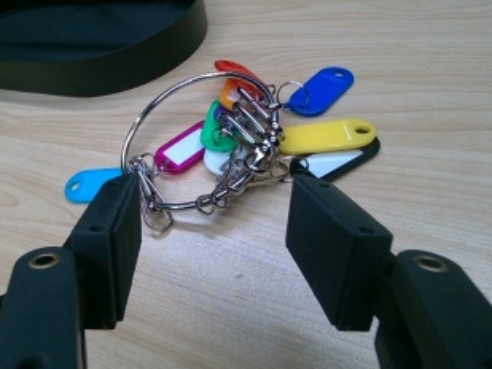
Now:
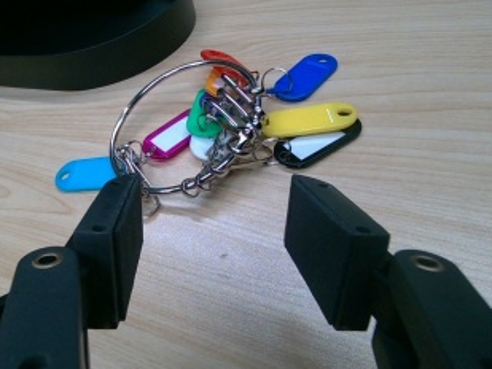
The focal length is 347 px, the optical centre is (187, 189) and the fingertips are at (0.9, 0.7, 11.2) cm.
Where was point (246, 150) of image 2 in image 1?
[263, 167]
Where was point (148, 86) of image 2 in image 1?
[162, 96]
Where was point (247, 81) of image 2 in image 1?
[263, 95]
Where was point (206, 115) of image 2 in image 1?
[221, 129]
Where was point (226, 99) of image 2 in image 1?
[242, 113]
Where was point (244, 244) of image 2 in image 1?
[260, 264]
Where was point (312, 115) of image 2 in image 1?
[329, 131]
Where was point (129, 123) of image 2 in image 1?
[140, 133]
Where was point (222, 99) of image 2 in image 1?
[237, 113]
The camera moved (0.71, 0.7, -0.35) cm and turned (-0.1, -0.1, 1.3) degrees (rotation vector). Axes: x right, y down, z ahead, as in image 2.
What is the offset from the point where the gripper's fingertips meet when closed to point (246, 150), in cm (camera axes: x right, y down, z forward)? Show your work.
Same point in image 1: (263, 167)
Lens distortion: small
Corrected for the turn = (263, 167) rotated by (0.1, 0.1, -1.3) degrees = (263, 165)
Parallax in x = 263 - 246 = 17 px
Pixels from centre = 263 - 187 = 76 px
Depth = (focal length · move right - pixels from centre · move ahead) / parallax = (347 · 0.71 - 76 · (-0.35)) / 17 = (246.37 - (-26.6)) / 17 = 272.97 / 17 = 16.1 cm
Right of the camera = (x - centre x) · depth / focal length = (246 - 187) · 16.1 / 347 = 2.7 cm
Down from the camera = (y - centre y) · depth / focal length = (150 - 189) · 16.1 / 347 = -1.8 cm
Offset = (right, down, depth) - fingertips = (2.7, -1.8, 16.1) - (0.9, 0.7, 11.2) = (1.8, -2.5, 4.9) cm
Would the fingertips close on that exact spot? no
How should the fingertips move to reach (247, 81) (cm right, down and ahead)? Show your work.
Same point in image 1: (263, 95)
Lens distortion: small
Corrected for the turn = (263, 95) rotated by (0.1, 0.1, -1.3) degrees = (262, 93)
Parallax in x = 262 - 247 = 15 px
Pixels from centre = 262 - 187 = 75 px
Depth = (focal length · move right - pixels from centre · move ahead) / parallax = (347 · 0.71 - 75 · (-0.35)) / 15 = (246.37 - (-26.25)) / 15 = 272.62 / 15 = 18.2 cm
Right of the camera = (x - centre x) · depth / focal length = (247 - 187) · 18.2 / 347 = 3.1 cm
Down from the camera = (y - centre y) · depth / focal length = (81 - 189) · 18.2 / 347 = -5.7 cm
Offset = (right, down, depth) - fingertips = (3.1, -5.7, 18.2) - (0.9, 0.7, 11.2) = (2.2, -6.4, 7.0) cm
Would the fingertips close on that exact spot? no
